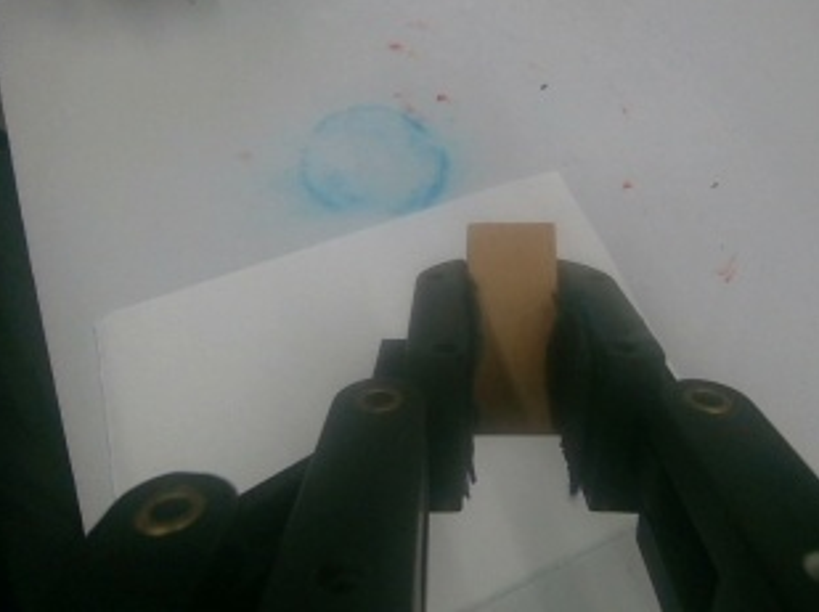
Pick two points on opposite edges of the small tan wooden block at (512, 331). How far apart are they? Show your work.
True size ≈ 3.6 cm
Edge pixels: (512, 223), (512, 433)
Size in pixels = 433 - 223 = 210 px
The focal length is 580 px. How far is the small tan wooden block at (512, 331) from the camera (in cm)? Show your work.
Distance from the camera = focal length · true size / size in pixels = 580 · 3.6 / 210 = 9.9 cm
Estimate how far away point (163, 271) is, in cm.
16.7
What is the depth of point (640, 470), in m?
0.077
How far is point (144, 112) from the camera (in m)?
0.190
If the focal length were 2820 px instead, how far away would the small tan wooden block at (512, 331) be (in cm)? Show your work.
Distance from the camera = focal length · true size / size in pixels = 2820 · 3.6 / 210 = 48.3 cm
